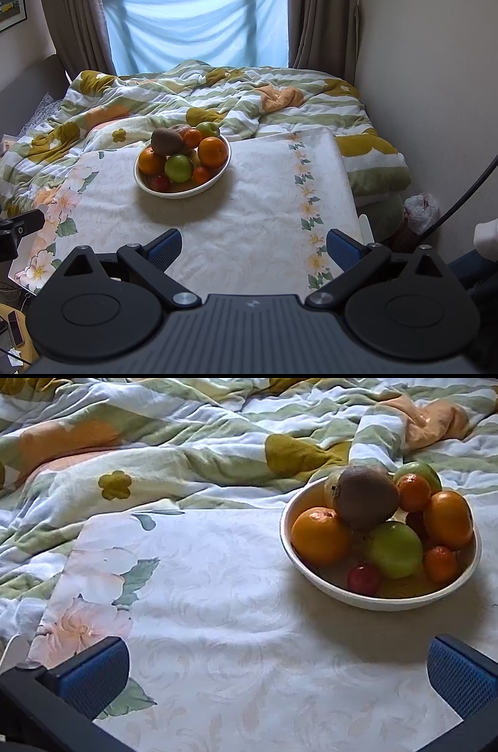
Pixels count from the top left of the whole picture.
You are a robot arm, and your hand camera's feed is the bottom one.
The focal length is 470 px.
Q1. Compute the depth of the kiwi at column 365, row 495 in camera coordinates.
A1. About 40.6 centimetres from the camera.

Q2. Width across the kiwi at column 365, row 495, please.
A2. Around 5.9 centimetres across.

